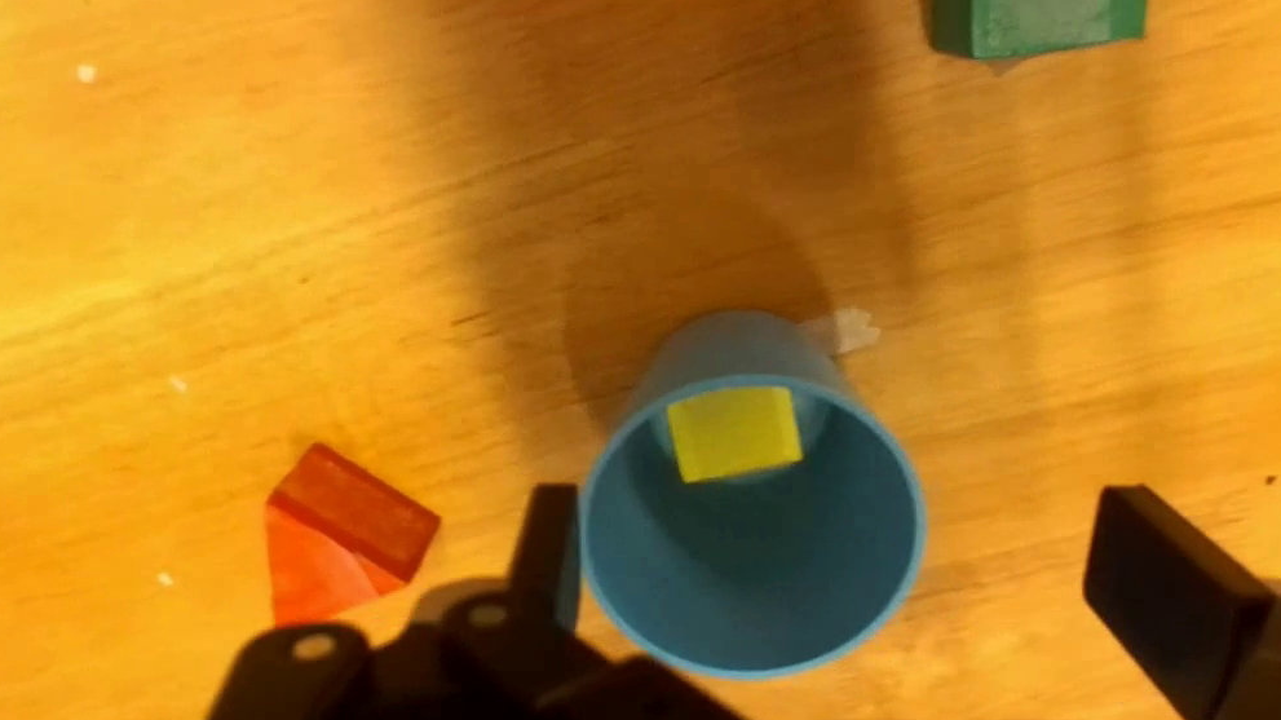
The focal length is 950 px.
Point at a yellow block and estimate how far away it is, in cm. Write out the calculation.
Location: (737, 433)
Opposite edges: (673, 445), (797, 419)
Span in pixels = sqrt((797 - 673)^2 + (445 - 419)^2) = 127 px
True span: about 3.3 cm
Depth = focal length * true span / span in pixels = 950 * 3.3 / 127 = 24.7 cm
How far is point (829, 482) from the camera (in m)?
0.270
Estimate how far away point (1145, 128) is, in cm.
25.6
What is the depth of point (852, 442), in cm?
26.2
